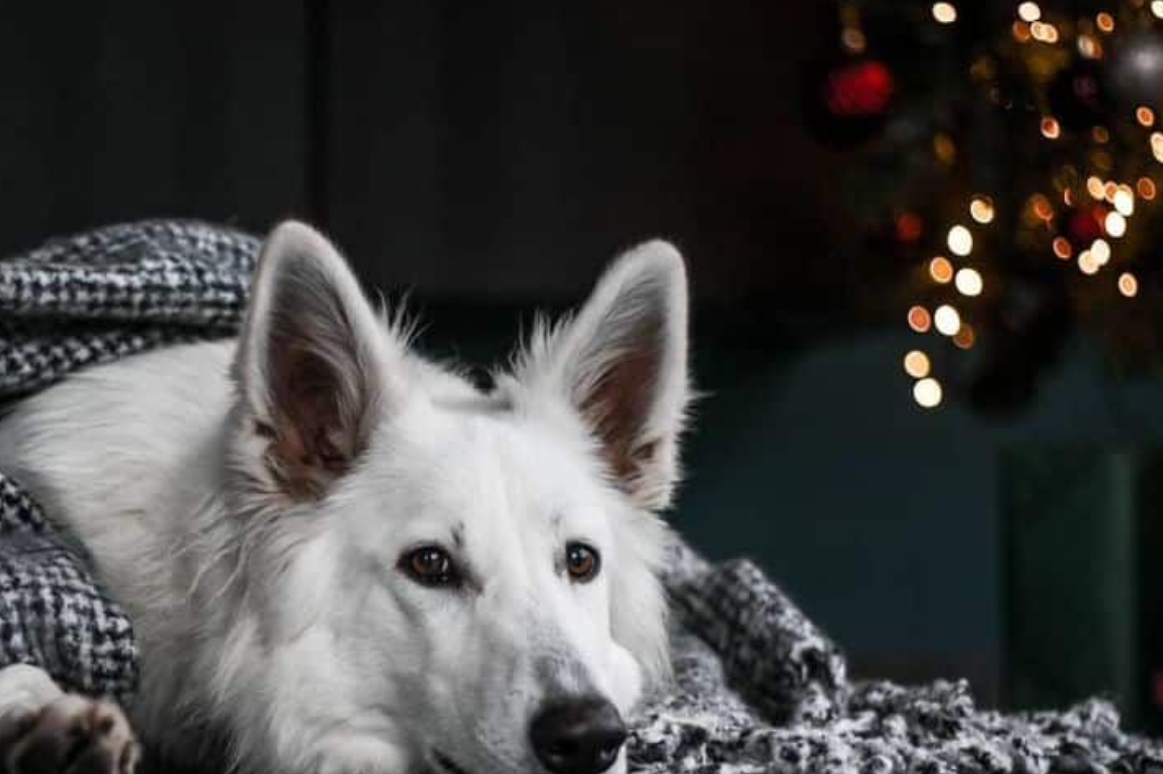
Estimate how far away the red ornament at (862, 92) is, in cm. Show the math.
Edge pixels: (822, 89), (894, 88)
True size ≈ 12.4 cm
Size in the image = √((894 − 822)² + (89 − 88)²) = 72 px
Focal length ≈ 2030 px
Distance = focal length × true size ÷ size in the image = 2030 × 12.4 ÷ 72 = 349.6 cm
